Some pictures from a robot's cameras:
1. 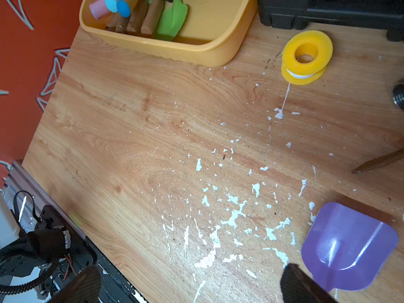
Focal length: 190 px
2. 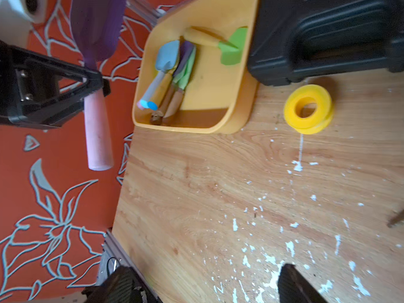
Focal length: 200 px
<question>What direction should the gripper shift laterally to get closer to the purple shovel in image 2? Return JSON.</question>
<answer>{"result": "left"}</answer>
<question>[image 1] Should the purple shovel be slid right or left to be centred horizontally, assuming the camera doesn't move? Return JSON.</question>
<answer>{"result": "left"}</answer>
